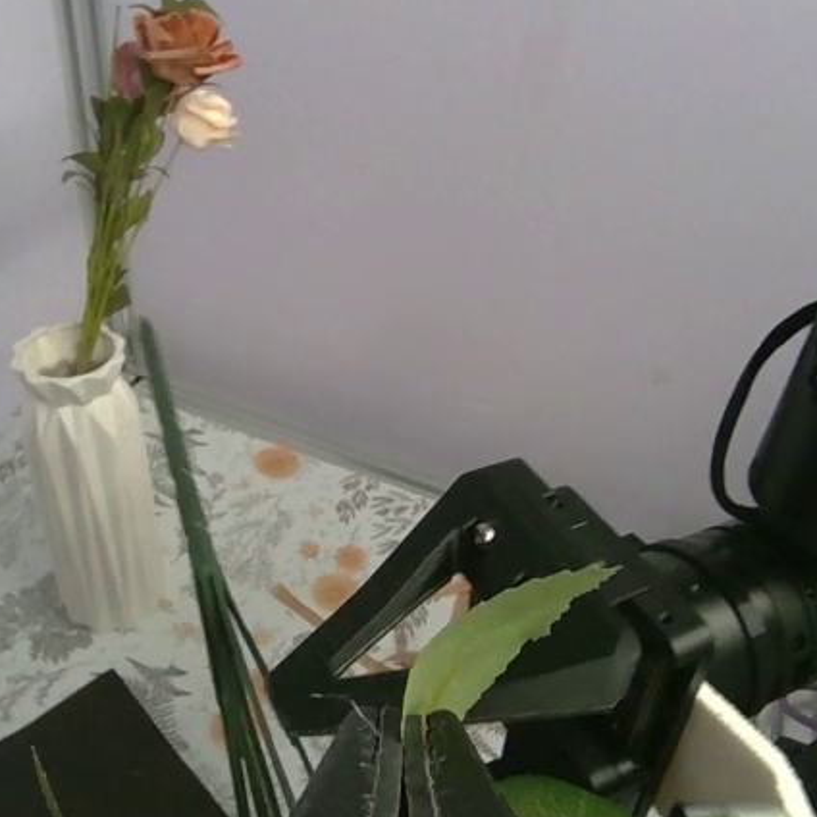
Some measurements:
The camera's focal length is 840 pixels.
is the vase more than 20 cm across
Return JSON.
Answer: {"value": false}
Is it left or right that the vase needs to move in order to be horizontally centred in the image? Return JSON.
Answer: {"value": "right"}
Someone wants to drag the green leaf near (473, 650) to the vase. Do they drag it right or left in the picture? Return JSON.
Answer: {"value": "left"}
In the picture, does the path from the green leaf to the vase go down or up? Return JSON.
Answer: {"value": "up"}
